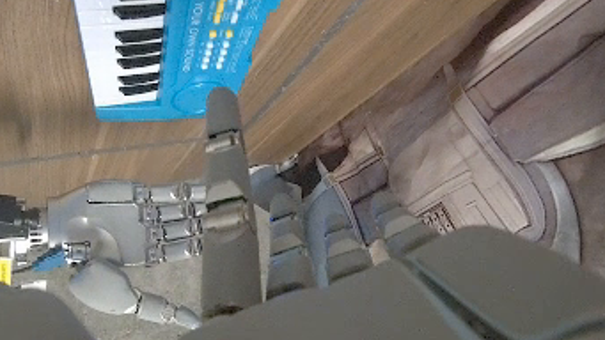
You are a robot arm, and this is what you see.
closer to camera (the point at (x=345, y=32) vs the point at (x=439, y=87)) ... The point at (x=345, y=32).
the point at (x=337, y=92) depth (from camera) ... 72.6 cm.
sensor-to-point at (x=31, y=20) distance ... 31.5 cm.
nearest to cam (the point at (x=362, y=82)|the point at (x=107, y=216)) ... The point at (x=107, y=216).
